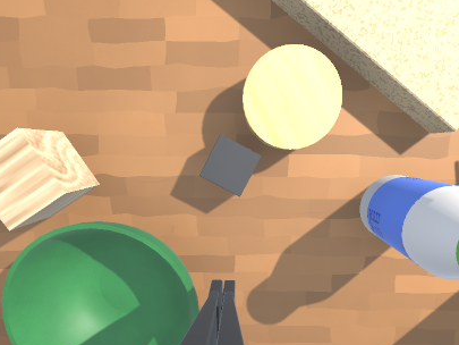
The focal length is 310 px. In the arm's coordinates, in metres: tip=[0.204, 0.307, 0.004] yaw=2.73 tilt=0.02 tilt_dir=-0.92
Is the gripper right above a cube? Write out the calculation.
Cube: at (230, 165)
Going straight down, the gripper lands at: (230, 256)
Gap right in the picture ≈ 0.001 m
Gap up in the picture ≈ 0.072 m
Picture right, in the arm's axes = (cos(yaw), sin(yaw)) = (cos(2.73), sin(2.73)) = (-0.916, 0.400)
Picture up, in the arm's axes = (-sin(yaw), cos(yaw)) = (-0.400, -0.916)
Move = gap right · picture right + gap up · picture up = 0.001 · (-0.916, 0.400) + 0.072 · (-0.400, -0.916) = (-0.030, -0.066) m
New position = tip + move = (0.204, 0.307) + (-0.030, -0.066) = (0.174, 0.241) m
Length of the move = √((-0.030)² + (-0.066)²) = 0.072 m
Lined up (within 0.02 m)? 0.072 ≥ 0.02, so no
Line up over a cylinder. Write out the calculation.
Cylinder: at (291, 97)
Going straight down, the gripper lands at: (230, 256)
Gap right in the picture ≈ 0.038 m
Gap up in the picture ≈ 0.111 m
Picture right, in the arm's axes = (cos(yaw), sin(yaw)) = (cos(2.73), sin(2.73)) = (-0.916, 0.400)
Picture up, in the arm's axes = (-sin(yaw), cos(yaw)) = (-0.400, -0.916)
Move = gap right · picture right + gap up · picture up = 0.038 · (-0.916, 0.400) + 0.111 · (-0.400, -0.916) = (-0.079, -0.086) m
New position = tip + move = (0.204, 0.307) + (-0.079, -0.086) = (0.125, 0.221) m
Length of the move = √((-0.079)² + (-0.086)²) = 0.117 m
Lined up before moving (within 0.02 m)? 0.117 ≥ 0.02, so no
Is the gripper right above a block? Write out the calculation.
Block: at (30, 176)
Going straight down, the gripper lands at: (230, 256)
Gap right in the picture ≈ -0.116 m
Gap up in the picture ≈ 0.064 m
Picture right, in the arm's axes = (cos(yaw), sin(yaw)) = (cos(2.73), sin(2.73)) = (-0.916, 0.400)
Picture up, in the arm's axes = (-sin(yaw), cos(yaw)) = (-0.400, -0.916)
Move = gap right · picture right + gap up · picture up = -0.116 · (-0.916, 0.400) + 0.064 · (-0.400, -0.916) = (0.081, -0.105) m
New position = tip + move = (0.204, 0.307) + (0.081, -0.105) = (0.285, 0.202) m
Length of the move = √(0.081² + (-0.105)²) = 0.133 m
Lined up (within 0.02 m)? 0.133 ≥ 0.02, so no
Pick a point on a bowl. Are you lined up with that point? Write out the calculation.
Bowl: at (99, 309)
Going straight down, the gripper lands at: (230, 256)
Gap right in the picture ≈ -0.102 m
Gap up in the picture ≈ -0.043 m
Picture right, in the arm's axes = (cos(yaw), sin(yaw)) = (cos(2.73), sin(2.73)) = (-0.916, 0.400)
Picture up, in the arm's axes = (-sin(yaw), cos(yaw)) = (-0.400, -0.916)
Move = gap right · picture right + gap up · picture up = -0.102 · (-0.916, 0.400) + (-0.043) · (-0.400, -0.916) = (0.111, -0.001) m
New position = tip + move = (0.204, 0.307) + (0.111, -0.001) = (0.315, 0.306) m
Length of the move = √(0.111² + (-0.001)²) = 0.111 m
Lined up (within 0.02 m)? 0.111 ≥ 0.02, so no
